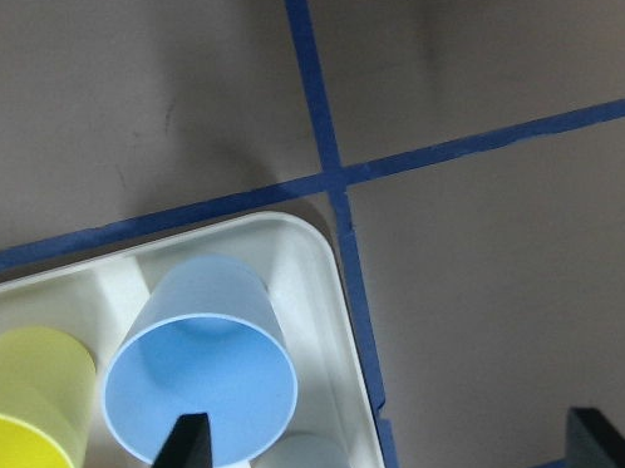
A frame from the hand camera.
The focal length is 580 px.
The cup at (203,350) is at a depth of 30.1 cm.
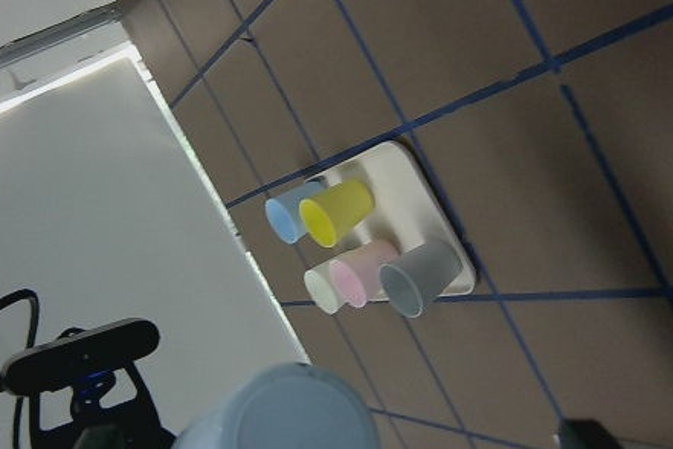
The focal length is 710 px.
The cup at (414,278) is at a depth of 86.2 cm.
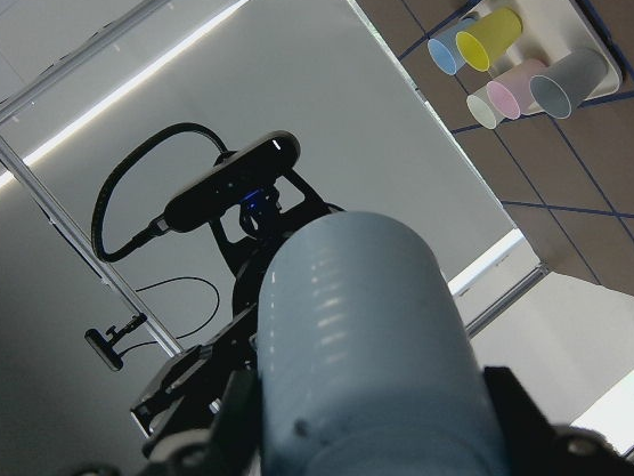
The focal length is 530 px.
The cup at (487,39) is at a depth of 83.1 cm.
